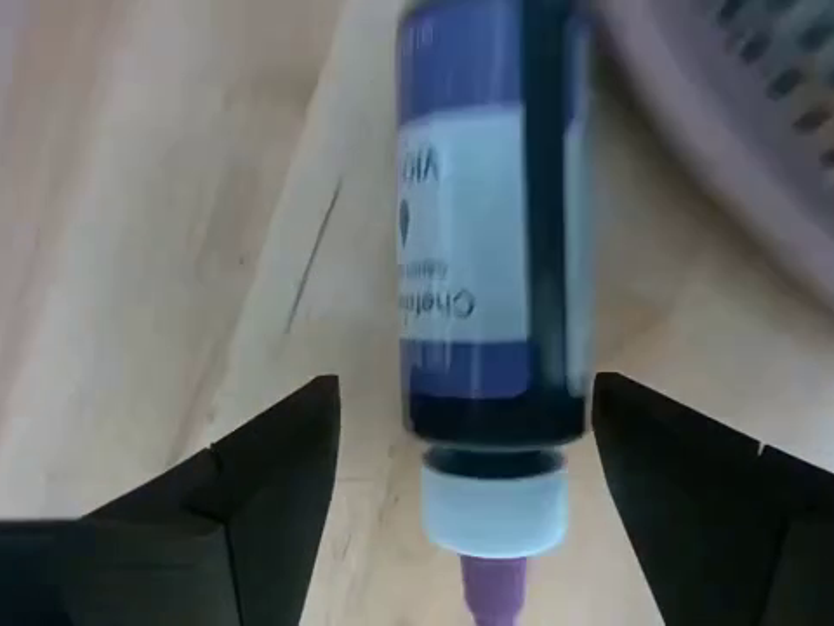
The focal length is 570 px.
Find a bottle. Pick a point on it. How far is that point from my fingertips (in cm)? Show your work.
Where the fingertips would meet: at (480, 405), depth ≈ 10.9 cm
Bottle: at (492, 53), depth ≈ 8.8 cm
Forward = object depth − fingertip depth = 8.8 − 10.9 = -2.1 cm
Right of the fingertips ≈ 0.0 cm
Down from the fingertips ≈ -5.8 cm
Total distance = √(forward² + right² + down²) = √((-2.1)² + 0.0² + (-5.8)²) = 6.2 cm
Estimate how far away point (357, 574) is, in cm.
12.7
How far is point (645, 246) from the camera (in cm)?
12.1
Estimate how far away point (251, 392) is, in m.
0.13
